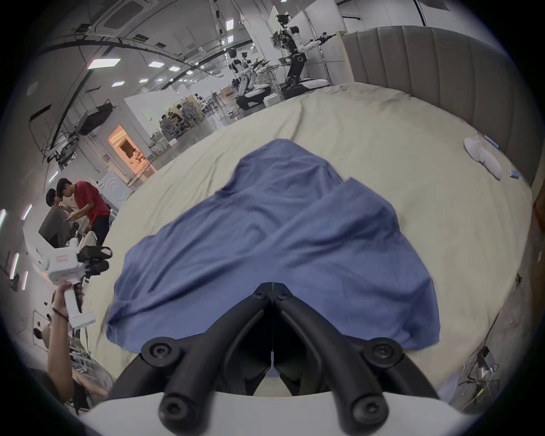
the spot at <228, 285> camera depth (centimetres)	19.2
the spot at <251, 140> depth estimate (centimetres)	50.4
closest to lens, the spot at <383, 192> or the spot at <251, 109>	spot at <383, 192>
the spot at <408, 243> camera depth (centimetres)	14.4
